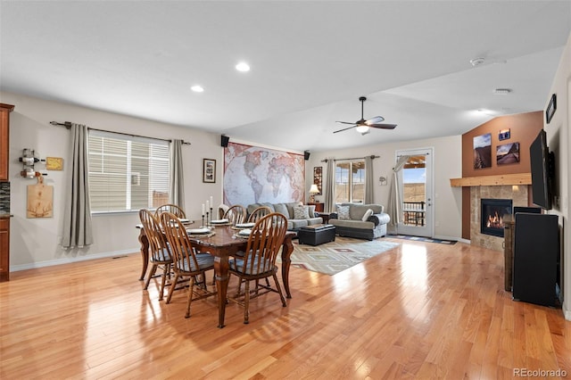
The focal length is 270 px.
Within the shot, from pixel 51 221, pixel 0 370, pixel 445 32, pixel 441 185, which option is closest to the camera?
pixel 0 370

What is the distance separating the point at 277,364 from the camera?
190 centimetres

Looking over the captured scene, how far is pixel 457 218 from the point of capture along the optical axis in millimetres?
6781

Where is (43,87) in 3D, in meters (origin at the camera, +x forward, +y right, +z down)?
(3.71, -3.34, -1.41)

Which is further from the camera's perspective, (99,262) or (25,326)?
(99,262)

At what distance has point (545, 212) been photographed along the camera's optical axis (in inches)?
172

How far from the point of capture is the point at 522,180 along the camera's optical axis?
504cm

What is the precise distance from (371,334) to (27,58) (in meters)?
4.45

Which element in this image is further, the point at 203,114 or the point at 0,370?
the point at 203,114

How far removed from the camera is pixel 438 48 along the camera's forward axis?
2.62m

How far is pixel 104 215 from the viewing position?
4.85 meters

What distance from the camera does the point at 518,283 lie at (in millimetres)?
3033

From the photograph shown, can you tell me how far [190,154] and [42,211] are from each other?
273cm

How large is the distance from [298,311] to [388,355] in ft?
3.18

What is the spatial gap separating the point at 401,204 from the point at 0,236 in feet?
27.1

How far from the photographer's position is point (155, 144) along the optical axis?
5.53 meters

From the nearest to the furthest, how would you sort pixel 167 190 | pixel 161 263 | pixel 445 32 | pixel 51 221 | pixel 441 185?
pixel 445 32 < pixel 161 263 < pixel 51 221 < pixel 167 190 < pixel 441 185

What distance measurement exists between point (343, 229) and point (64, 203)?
590cm

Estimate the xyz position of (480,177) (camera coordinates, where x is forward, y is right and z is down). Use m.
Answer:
(6.01, 4.35, -0.29)

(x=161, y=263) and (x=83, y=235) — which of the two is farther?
(x=83, y=235)

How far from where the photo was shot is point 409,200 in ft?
25.2

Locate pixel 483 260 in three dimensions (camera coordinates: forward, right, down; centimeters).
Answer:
(484, 355, 126)

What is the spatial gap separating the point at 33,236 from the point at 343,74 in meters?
5.13
